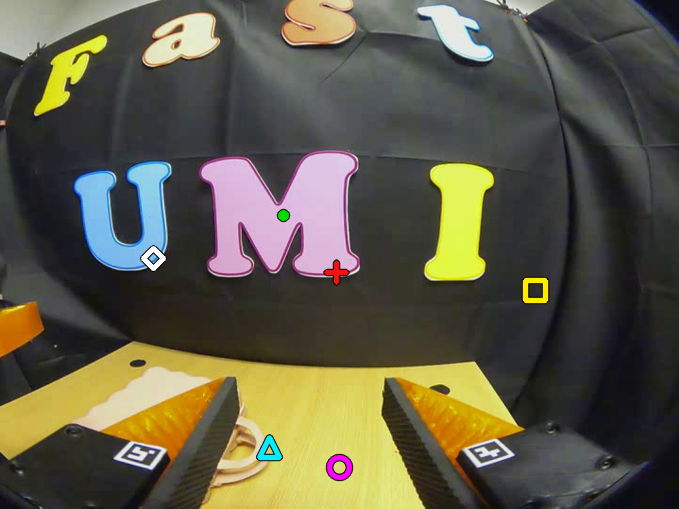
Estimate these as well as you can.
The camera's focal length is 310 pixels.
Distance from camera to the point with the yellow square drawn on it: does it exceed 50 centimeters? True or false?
True

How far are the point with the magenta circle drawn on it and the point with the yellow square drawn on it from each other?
roughly 68 centimeters

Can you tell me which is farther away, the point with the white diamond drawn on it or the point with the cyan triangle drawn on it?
the point with the white diamond drawn on it

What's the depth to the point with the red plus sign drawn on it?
Maybe 69 centimeters.

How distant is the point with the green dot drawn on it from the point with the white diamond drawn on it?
~37 centimeters

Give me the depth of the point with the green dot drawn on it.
Depth: 66 centimeters.

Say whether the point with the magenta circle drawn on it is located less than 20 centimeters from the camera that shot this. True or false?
False

